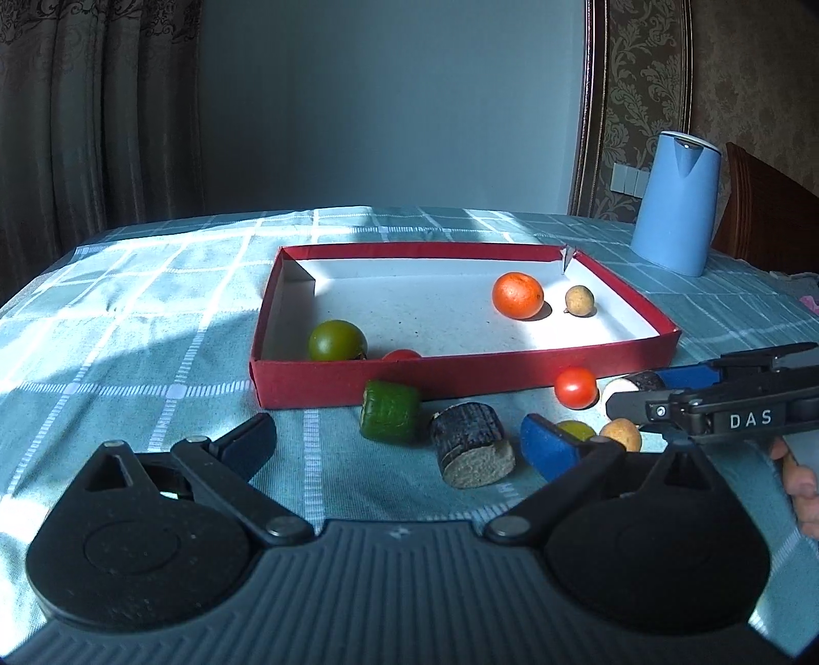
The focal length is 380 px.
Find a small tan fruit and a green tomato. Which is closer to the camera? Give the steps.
Small tan fruit: at (632, 435), depth: about 17.2 cm
Green tomato: at (333, 340), depth: about 22.1 cm
Compare the depths: 17.2 < 22.1
Closer to the camera: small tan fruit
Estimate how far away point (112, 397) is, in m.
0.195
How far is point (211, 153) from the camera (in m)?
1.097
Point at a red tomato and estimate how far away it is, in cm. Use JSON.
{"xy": [576, 386], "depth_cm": 21.3}
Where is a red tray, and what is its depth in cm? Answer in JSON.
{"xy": [422, 296], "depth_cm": 33.8}
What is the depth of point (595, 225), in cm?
70.1
